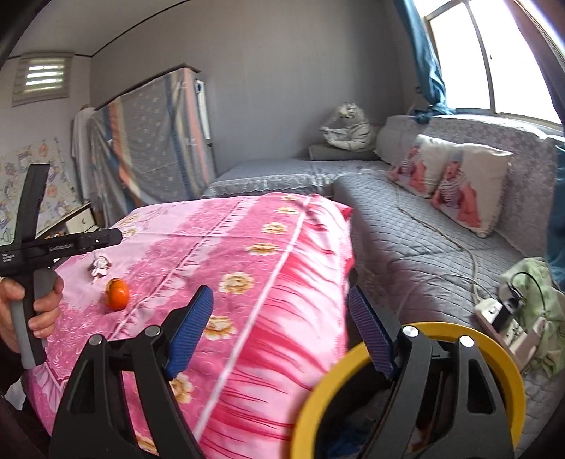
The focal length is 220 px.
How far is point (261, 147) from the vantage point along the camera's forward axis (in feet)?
7.682

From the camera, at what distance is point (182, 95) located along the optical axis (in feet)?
5.352

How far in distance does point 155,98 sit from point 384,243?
2350mm

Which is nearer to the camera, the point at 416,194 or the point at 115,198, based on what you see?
the point at 416,194

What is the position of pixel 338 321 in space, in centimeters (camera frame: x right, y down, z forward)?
(8.7, 14.2, 30.8)

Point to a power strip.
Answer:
(514,335)

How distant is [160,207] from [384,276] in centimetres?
77.9

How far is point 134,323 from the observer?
0.737 feet

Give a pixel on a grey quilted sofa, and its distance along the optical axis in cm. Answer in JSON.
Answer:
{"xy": [391, 235], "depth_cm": 62.1}

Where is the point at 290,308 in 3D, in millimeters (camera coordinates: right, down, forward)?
(11, 99, 261)

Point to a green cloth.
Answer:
[544, 282]

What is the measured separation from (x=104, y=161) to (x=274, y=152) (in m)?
2.163

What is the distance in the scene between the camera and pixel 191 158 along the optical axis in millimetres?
1905

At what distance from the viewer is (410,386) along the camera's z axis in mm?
45

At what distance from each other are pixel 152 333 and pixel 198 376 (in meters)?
0.135

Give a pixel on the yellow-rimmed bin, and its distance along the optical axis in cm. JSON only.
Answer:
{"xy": [320, 395], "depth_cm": 16.4}

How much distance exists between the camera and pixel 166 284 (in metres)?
0.310

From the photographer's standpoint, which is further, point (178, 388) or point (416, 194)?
point (416, 194)

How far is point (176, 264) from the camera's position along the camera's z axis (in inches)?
14.31

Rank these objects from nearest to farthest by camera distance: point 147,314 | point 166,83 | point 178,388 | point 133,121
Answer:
point 178,388 < point 147,314 < point 166,83 < point 133,121

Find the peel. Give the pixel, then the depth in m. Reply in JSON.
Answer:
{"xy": [117, 293], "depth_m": 0.252}

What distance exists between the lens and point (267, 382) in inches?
6.50
